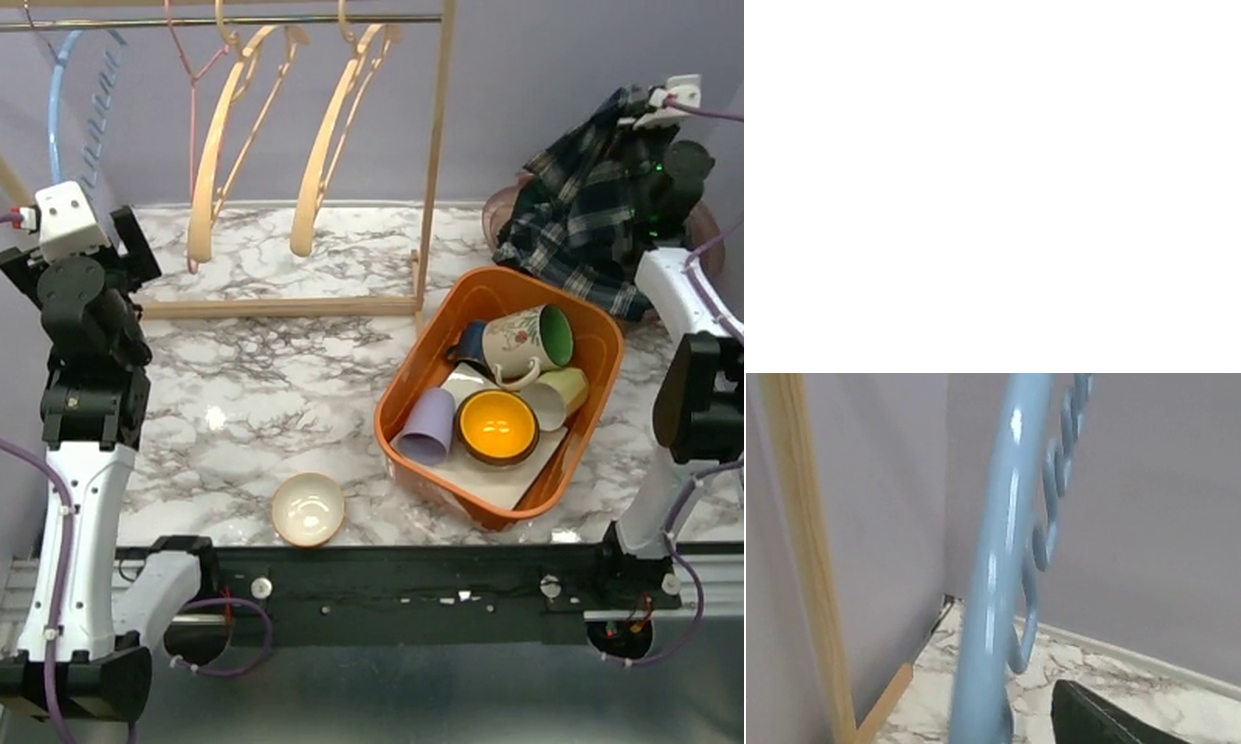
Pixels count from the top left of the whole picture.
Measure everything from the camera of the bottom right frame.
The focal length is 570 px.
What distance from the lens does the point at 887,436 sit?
53.0 cm

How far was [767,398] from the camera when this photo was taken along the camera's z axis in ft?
1.036

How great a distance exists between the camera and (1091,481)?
0.644 m

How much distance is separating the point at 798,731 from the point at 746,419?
11.65 inches

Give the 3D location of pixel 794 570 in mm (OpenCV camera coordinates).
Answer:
(-155, 8, 427)

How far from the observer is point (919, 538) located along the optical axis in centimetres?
67.5

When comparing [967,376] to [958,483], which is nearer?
[967,376]

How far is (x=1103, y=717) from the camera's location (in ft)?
0.375

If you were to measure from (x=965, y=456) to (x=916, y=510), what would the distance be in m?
0.092

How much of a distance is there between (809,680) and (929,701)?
19.1 centimetres

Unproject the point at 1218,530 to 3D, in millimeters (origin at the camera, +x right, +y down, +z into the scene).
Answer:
(229, -26, 622)

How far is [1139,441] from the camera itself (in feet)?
1.972

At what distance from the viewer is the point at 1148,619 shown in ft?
2.341

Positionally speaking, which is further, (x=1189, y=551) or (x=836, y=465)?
(x=1189, y=551)

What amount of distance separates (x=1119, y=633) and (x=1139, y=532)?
149 mm

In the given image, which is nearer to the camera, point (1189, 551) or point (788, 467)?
point (788, 467)

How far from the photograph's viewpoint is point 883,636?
0.650 metres

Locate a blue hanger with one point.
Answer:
(992, 678)
